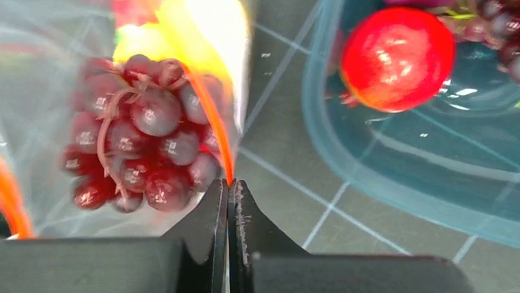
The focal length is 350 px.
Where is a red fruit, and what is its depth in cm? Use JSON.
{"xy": [397, 60], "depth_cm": 23.1}
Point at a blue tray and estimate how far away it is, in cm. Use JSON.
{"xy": [441, 159], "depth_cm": 29.3}
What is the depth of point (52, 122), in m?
0.365
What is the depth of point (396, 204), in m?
0.232
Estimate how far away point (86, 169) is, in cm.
19.1
